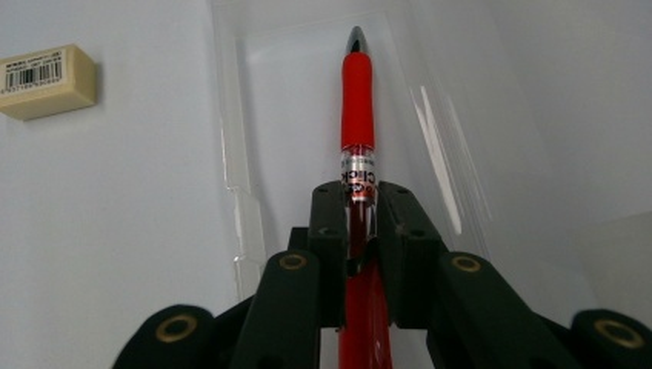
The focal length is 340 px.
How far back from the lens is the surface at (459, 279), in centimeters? 6.1 centimeters
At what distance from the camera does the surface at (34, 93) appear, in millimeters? 129 millimeters
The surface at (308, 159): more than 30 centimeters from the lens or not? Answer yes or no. No
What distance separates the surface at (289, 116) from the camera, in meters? 0.131 meters
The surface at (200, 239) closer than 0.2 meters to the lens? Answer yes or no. Yes
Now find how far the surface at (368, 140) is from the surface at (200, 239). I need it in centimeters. 7.1 centimeters
